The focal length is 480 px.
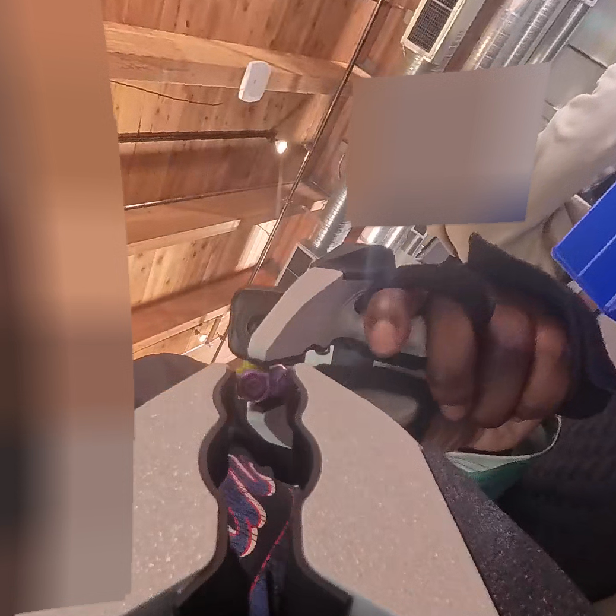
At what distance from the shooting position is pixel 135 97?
3.423 metres

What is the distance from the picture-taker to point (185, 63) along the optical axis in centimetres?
312.1

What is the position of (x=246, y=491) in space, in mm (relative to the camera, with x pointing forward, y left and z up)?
(293, 41, -122)

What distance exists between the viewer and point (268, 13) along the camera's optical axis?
13.045ft

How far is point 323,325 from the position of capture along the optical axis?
165 millimetres

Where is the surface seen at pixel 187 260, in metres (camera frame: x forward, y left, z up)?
(4.930, 1.253, 0.408)

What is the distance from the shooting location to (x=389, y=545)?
71 mm

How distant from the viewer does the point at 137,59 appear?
2.821 meters

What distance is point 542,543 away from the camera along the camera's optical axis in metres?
0.215

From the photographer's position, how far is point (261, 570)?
0.251m

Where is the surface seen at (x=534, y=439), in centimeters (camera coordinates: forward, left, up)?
(22.9, -10.7, -6.5)

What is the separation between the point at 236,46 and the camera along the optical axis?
384.9 centimetres
